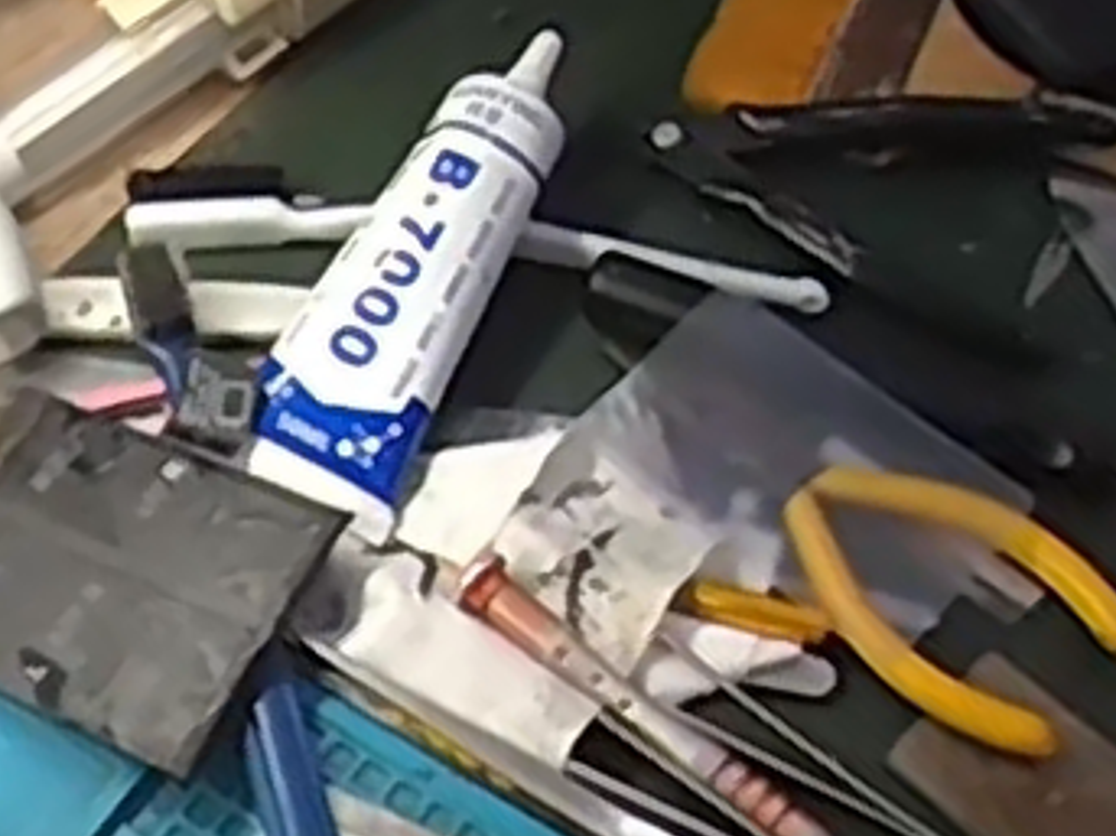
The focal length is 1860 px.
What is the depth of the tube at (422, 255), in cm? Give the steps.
Opposite edges: (549, 28), (323, 504)
Real size ≈ 12.3 cm
Size in pixels = sqrt((549 - 323)^2 + (504 - 28)^2) = 527 px
Depth = focal length * real size / size in pixels = 1860 * 12.3 / 527 = 43.4 cm
